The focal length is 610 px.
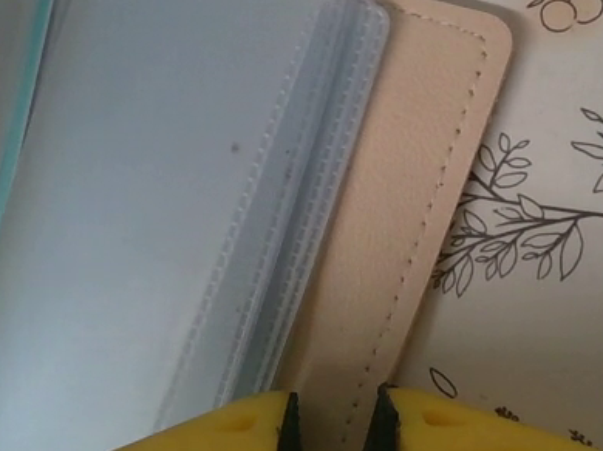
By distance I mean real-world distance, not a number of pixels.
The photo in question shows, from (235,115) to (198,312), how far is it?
0.032 meters

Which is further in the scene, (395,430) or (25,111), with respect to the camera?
(25,111)

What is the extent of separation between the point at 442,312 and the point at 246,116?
4.3 cm

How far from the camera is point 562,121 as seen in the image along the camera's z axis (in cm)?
8.5

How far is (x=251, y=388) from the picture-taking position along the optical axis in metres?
0.097

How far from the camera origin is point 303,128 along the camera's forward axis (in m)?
0.091

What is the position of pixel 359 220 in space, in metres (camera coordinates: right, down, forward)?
(0.009, -0.001, 0.093)

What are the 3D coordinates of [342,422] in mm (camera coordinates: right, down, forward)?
(6, 31, 96)

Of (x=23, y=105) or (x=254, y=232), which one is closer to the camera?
(x=254, y=232)

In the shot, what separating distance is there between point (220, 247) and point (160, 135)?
2.2cm

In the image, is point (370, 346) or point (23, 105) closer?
point (370, 346)

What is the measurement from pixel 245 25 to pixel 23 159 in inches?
2.15

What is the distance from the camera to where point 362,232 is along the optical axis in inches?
3.67

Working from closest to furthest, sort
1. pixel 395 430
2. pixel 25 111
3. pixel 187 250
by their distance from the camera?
pixel 395 430
pixel 187 250
pixel 25 111

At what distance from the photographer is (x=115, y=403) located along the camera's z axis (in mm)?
104

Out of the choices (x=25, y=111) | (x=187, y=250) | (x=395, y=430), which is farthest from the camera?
(x=25, y=111)

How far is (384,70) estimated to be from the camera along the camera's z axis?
93 millimetres

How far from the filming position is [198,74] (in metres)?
0.098

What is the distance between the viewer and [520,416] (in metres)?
0.087

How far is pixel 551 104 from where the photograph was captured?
0.086m

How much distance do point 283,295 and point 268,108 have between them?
0.029 metres

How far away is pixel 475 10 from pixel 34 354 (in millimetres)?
96

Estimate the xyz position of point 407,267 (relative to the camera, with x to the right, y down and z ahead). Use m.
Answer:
(0.016, 0.006, 0.092)
